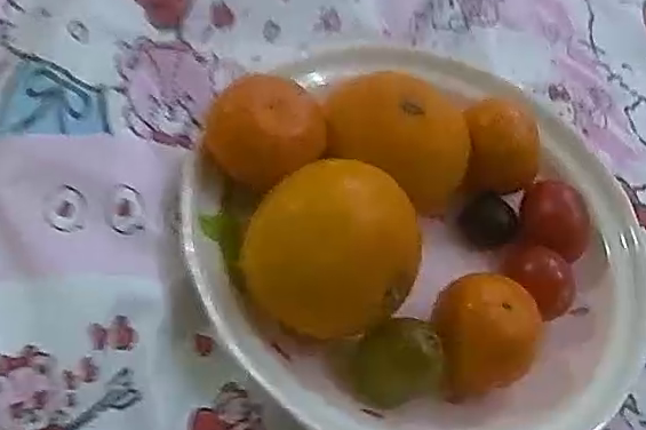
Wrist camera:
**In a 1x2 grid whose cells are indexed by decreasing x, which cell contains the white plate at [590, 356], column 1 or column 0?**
column 0

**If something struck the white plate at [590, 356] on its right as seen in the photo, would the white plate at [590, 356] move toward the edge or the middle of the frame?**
the middle

